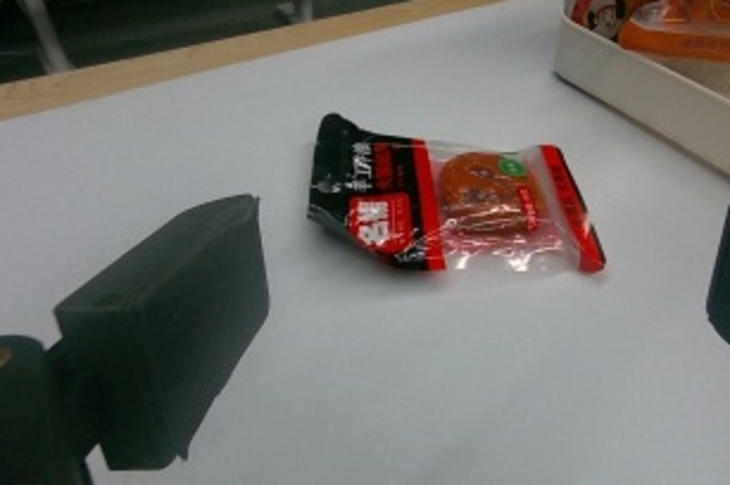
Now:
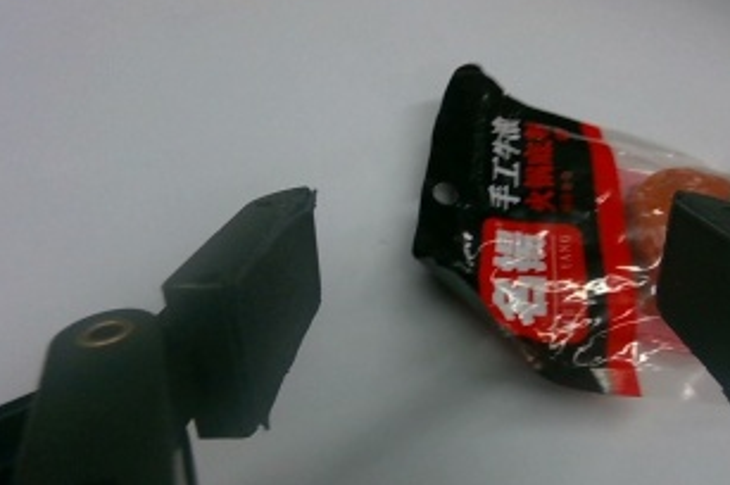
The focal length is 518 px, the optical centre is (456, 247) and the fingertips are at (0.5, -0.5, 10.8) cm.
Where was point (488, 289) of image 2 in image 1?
[355, 232]
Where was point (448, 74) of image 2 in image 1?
[319, 121]
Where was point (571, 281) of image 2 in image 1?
[403, 222]
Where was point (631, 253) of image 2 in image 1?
[439, 203]
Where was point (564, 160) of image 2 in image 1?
[398, 160]
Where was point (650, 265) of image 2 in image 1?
[450, 208]
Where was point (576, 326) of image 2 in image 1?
[407, 243]
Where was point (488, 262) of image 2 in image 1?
[354, 219]
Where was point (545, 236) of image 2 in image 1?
[388, 201]
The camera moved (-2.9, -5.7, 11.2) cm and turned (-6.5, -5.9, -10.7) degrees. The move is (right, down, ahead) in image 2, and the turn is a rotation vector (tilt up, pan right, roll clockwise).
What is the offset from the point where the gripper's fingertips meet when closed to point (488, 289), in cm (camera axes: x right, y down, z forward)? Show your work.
Same point in image 1: (355, 232)
Lens distortion: small
Without the rotation = (355, 232) rotated by (6.5, 5.9, 10.7) degrees = (418, 160)
Disparity in y = 160 − 289 = -129 px
Pixels from centre = 160 − 247 = -87 px
Depth = (focal length × move down − pixels from centre × move ahead) / disparity = (518 × (-5.7) − (-87) × 11.2) / (-129) = (-2952.6 − (-974.4)) / (-129) = -1978.2 / (-129) = 15.3 cm
Right of the camera = (x − centre x) × depth / focal length = (488 − 456) × 15.3 / 518 = 0.9 cm
Down from the camera = (y − centre y) × depth / focal length = (289 − 247) × 15.3 / 518 = 1.2 cm
Offset = (right, down, depth) − fingertips = (0.9, 1.2, 15.3) − (0.5, -0.5, 10.8) = (0.4, 1.7, 4.5) cm
Between the fingers? no
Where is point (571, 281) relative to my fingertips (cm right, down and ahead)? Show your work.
Same point in image 1: (403, 222)
Lens distortion: small
Without the rotation = (403, 222) rotated by (6.5, 5.9, 10.7) degrees = (467, 159)
Disparity in y = 159 − 281 = -122 px
Pixels from centre = 159 − 247 = -88 px
Depth = (focal length × move down − pixels from centre × move ahead) / disparity = (518 × (-5.7) − (-88) × 11.2) / (-122) = (-2952.6 − (-985.6)) / (-122) = -1967 / (-122) = 16.1 cm
Right of the camera = (x − centre x) × depth / focal length = (571 − 456) × 16.1 / 518 = 3.6 cm
Down from the camera = (y − centre y) × depth / focal length = (281 − 247) × 16.1 / 518 = 1.1 cm
Offset = (right, down, depth) − fingertips = (3.6, 1.1, 16.1) − (0.5, -0.5, 10.8) = (3.1, 1.6, 5.3) cm
Between the fingers? no
